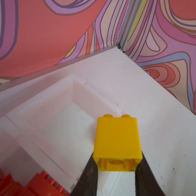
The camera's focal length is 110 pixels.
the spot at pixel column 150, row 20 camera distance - 38.0 centimeters
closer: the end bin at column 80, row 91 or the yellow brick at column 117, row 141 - The yellow brick
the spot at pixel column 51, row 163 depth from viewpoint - 14.1 centimeters
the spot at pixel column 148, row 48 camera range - 43.3 centimeters
